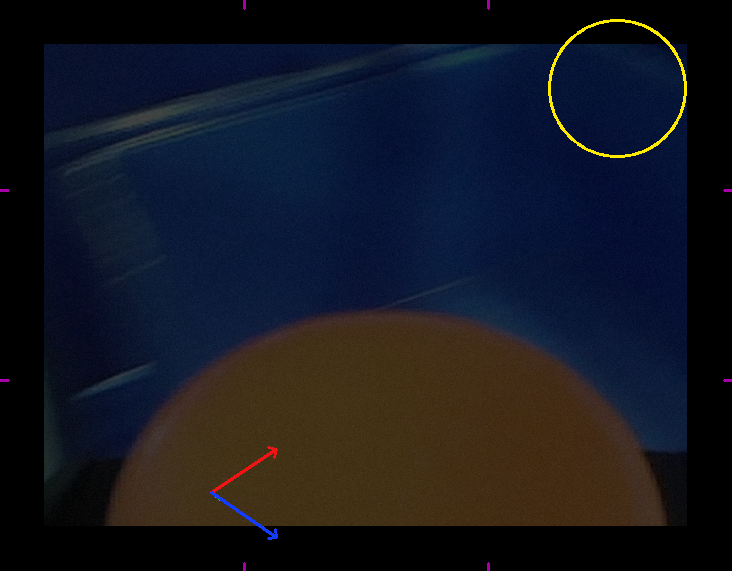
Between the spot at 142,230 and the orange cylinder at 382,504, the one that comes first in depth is the orange cylinder at 382,504.
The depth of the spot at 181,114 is 556 millimeters.
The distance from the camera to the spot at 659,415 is 527 millimeters.
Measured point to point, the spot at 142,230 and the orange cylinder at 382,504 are 482 millimeters apart.
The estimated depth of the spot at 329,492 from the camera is 85 millimeters.
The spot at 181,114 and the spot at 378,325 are 477 millimeters apart.
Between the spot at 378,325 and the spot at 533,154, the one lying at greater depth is the spot at 533,154.
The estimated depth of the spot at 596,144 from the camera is 606 millimeters.
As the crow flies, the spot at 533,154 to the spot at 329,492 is 579 millimeters.
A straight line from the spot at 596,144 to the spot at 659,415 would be 173 millimeters long.
